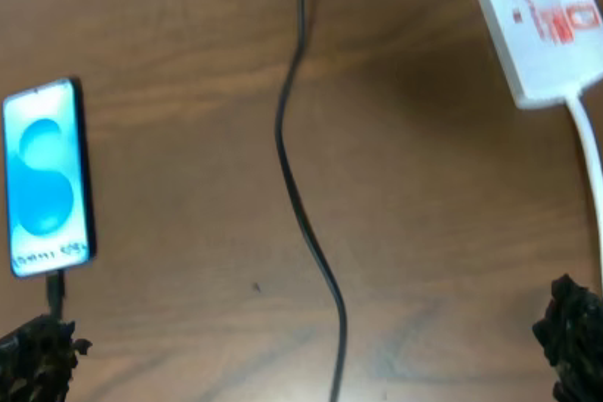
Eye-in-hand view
The camera is separated from the phone seen at (52, 243) by 38.3 centimetres.
Based on the photo, the length of the phone seen at (52, 243) is estimated at 15.9 centimetres.
